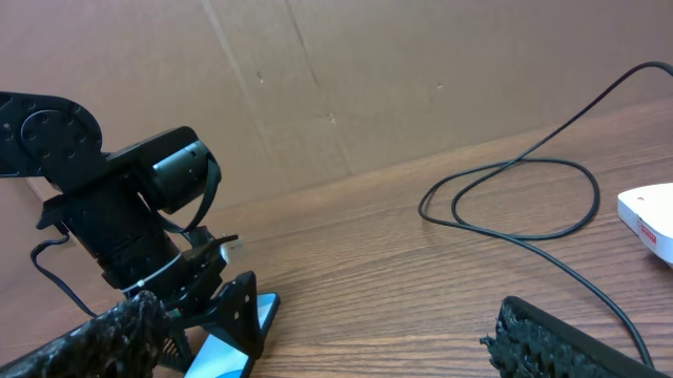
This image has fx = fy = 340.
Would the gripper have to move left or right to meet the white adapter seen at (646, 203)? Right
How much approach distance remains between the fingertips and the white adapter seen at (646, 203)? 19.5 centimeters
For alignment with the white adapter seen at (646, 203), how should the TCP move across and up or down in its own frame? Right: 27.4 centimeters / down: 6.5 centimeters
